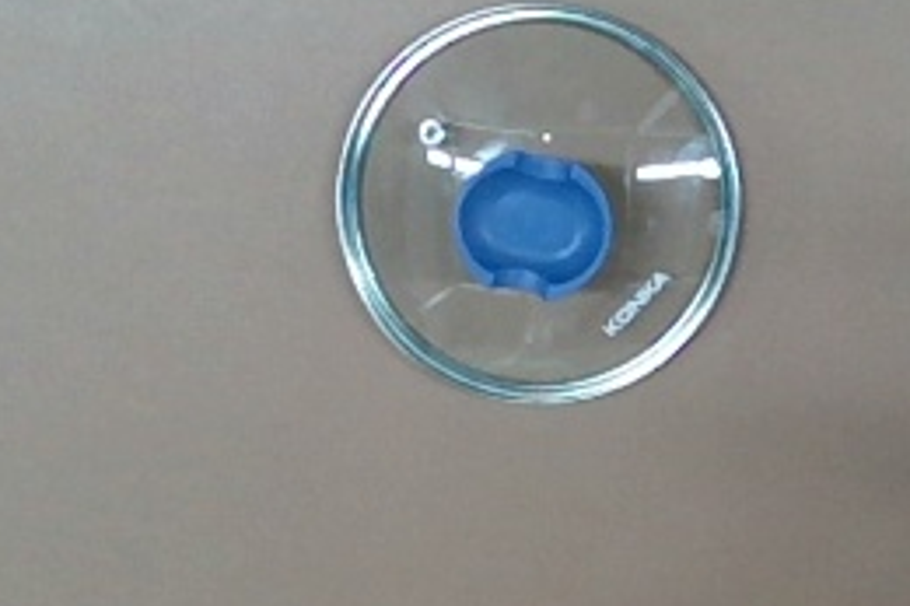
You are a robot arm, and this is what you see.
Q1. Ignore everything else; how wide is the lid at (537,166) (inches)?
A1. 6.7 inches.

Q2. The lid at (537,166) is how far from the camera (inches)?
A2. 20.7 inches.

